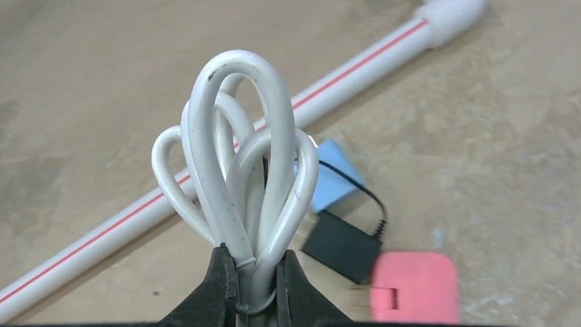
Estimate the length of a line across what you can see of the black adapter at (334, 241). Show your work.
Actual size ≈ 4.7 cm
Opposite edges: (312, 232), (375, 259)
Apparent size = √((375 − 312)² + (259 − 232)²) = 69 px
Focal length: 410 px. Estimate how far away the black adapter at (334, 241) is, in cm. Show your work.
Depth = focal length × actual size / apparent size = 410 × 4.7 / 69 = 27.9 cm
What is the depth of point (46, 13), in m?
0.409
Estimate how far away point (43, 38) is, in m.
0.403
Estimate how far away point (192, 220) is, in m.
0.158
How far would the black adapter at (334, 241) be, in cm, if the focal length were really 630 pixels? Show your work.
Depth = focal length × actual size / apparent size = 630 × 4.7 / 69 = 42.9 cm
